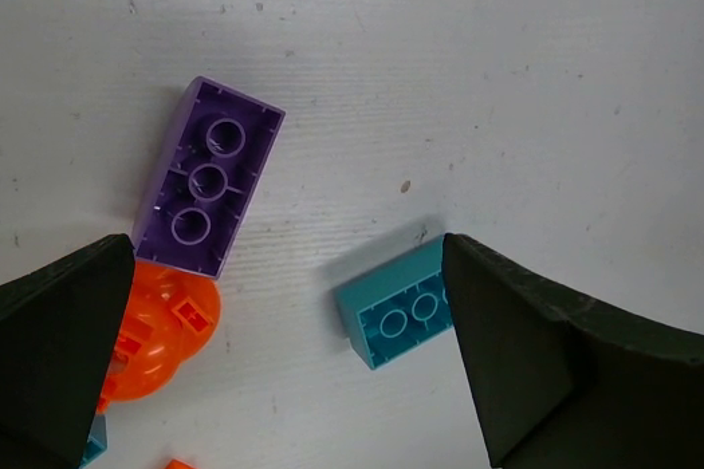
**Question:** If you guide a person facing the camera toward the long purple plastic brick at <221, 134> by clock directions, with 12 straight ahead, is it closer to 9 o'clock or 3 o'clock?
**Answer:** 3 o'clock

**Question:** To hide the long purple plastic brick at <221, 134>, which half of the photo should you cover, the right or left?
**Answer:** left

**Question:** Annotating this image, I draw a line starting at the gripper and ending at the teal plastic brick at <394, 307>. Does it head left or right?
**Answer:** right

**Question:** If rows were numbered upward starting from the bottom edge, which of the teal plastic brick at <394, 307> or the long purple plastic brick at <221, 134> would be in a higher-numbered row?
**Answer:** the long purple plastic brick

